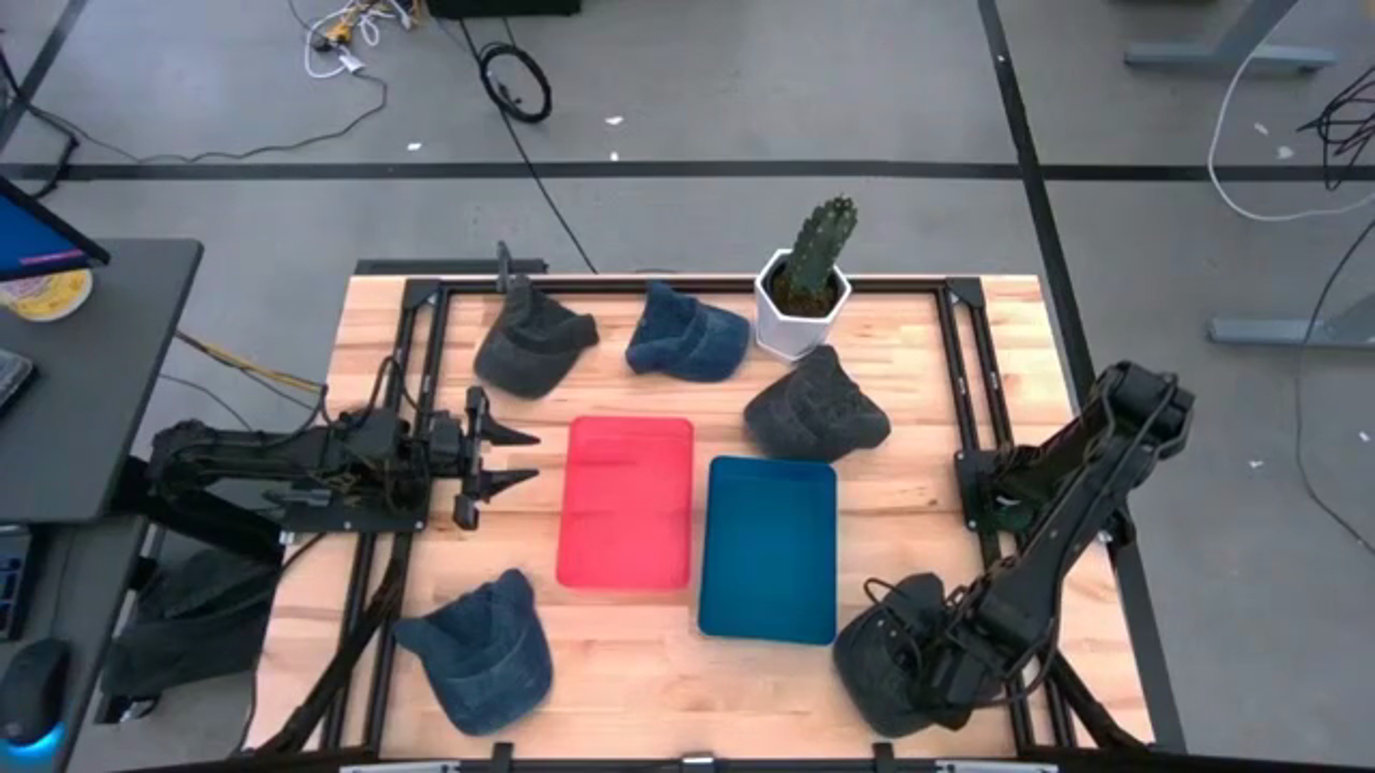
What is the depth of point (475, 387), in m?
0.890
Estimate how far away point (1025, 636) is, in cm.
65.9
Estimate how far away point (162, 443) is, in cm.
89.9
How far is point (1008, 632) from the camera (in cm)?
66.4
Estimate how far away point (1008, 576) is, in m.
0.666
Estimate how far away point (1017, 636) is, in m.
0.662
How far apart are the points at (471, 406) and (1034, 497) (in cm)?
74.0
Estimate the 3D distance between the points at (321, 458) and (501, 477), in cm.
22.5
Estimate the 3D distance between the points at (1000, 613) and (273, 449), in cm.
85.8
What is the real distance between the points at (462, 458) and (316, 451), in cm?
17.8
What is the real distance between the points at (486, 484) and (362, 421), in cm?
16.1
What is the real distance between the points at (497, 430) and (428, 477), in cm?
10.2
